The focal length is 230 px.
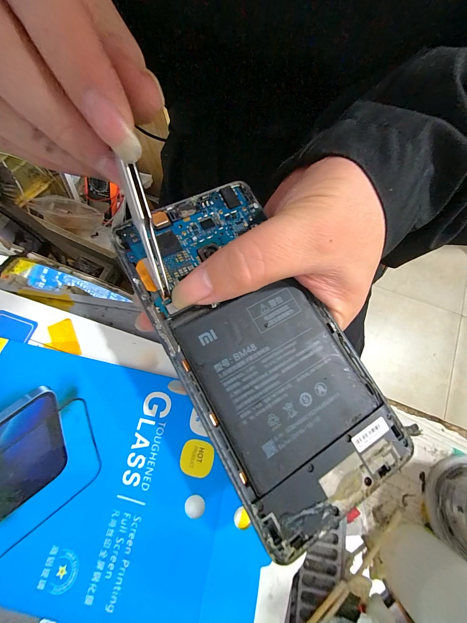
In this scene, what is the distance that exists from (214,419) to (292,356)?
43 mm

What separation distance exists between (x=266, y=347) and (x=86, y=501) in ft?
0.406

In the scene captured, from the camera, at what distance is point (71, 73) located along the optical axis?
0.246 ft

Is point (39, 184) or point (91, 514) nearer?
point (91, 514)

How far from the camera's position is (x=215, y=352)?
10.2 cm

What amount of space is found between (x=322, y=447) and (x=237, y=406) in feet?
0.129

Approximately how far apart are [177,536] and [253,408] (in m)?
0.082

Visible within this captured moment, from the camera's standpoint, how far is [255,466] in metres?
0.093

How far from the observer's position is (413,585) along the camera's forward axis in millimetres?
102

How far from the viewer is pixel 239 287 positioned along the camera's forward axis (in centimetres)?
9.5

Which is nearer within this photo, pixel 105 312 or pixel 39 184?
pixel 105 312

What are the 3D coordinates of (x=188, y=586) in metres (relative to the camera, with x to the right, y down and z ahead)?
(-0.021, 0.129, 0.110)

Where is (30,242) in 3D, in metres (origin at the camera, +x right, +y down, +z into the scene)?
(-0.340, -0.116, 0.393)

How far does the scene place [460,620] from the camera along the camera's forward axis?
0.276 feet

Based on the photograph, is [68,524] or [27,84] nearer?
[27,84]

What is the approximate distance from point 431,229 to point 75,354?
0.218m

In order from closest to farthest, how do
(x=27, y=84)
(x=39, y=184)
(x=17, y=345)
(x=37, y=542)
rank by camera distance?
(x=27, y=84) → (x=37, y=542) → (x=17, y=345) → (x=39, y=184)

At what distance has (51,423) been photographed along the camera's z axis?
5.15 inches

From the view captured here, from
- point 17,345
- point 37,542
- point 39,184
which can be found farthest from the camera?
point 39,184

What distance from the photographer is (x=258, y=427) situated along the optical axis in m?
0.097

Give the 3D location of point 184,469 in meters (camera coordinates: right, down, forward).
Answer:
(-0.026, 0.082, 0.122)

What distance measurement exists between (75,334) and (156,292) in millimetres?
81

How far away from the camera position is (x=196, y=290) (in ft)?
0.326
